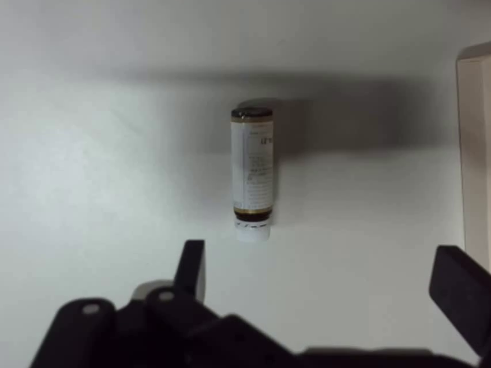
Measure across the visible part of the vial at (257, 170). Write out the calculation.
Real size ~ 2.5 cm
Edges: (232, 171), (275, 170)
Size in the image = sqrt((275 - 232)**2 + (171 - 170)**2) = 43 px
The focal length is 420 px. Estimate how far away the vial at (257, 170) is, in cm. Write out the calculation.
Depth = focal length * real size / size in the image = 420 * 2.5 / 43 = 24.4 cm
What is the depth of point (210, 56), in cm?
23.8
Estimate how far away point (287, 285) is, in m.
0.287
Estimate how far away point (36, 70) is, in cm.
23.1
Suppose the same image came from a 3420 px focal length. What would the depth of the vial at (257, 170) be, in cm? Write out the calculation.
Depth = focal length * real size / size in the image = 3420 * 2.5 / 43 = 198.8 cm
